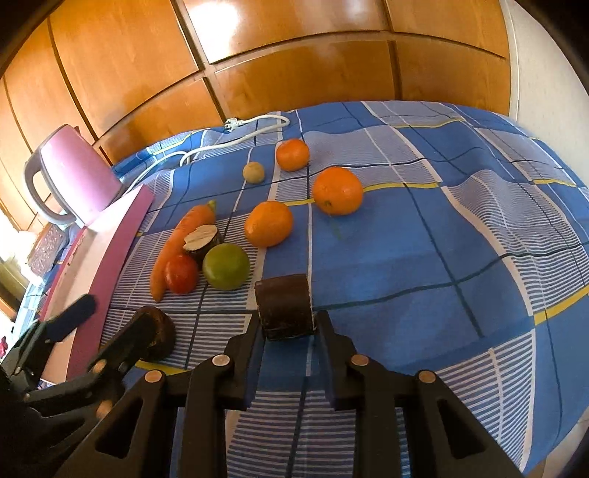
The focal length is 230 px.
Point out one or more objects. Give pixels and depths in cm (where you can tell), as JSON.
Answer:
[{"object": "dark-skinned cut chunk", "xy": [285, 305], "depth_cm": 10.8}, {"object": "white power cord", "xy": [260, 132]}]

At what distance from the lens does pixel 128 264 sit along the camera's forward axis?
21.7cm

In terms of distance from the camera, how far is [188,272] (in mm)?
159

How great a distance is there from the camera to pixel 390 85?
0.345 meters

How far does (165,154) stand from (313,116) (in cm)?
35.6

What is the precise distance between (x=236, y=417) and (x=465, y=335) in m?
0.135

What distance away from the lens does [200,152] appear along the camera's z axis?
1.059 ft

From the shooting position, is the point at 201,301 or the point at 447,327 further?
the point at 201,301

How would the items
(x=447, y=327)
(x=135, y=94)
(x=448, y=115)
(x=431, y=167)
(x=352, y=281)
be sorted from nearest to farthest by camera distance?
(x=447, y=327), (x=352, y=281), (x=431, y=167), (x=448, y=115), (x=135, y=94)

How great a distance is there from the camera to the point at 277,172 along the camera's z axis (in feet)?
0.844

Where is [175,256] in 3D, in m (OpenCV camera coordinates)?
(-0.091, 0.000, 0.166)

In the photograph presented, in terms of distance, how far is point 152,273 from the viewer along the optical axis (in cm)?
16.7

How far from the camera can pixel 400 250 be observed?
145 mm

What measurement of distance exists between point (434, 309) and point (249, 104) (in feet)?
1.609

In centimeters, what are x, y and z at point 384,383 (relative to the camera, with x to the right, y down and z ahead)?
(3.2, 4.2, 6.2)

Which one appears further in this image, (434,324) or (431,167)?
(431,167)

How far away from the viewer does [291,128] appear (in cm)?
32.3

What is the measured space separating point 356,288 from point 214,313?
0.316 feet
